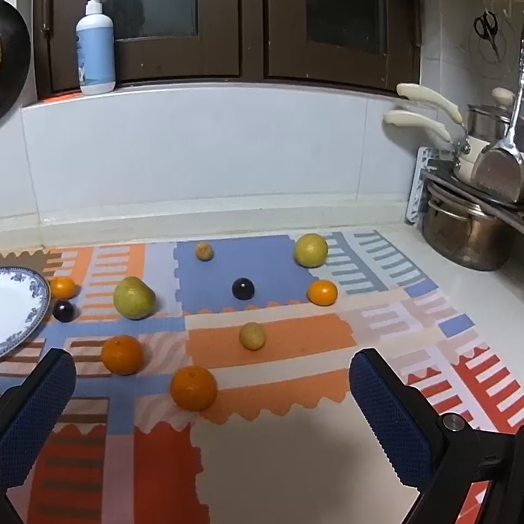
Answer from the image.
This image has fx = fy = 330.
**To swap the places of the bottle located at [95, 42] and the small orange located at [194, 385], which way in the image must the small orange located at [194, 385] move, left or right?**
Left.

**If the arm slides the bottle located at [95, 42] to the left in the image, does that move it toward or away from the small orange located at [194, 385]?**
Away from.

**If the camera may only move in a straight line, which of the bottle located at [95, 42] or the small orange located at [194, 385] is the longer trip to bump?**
The bottle.

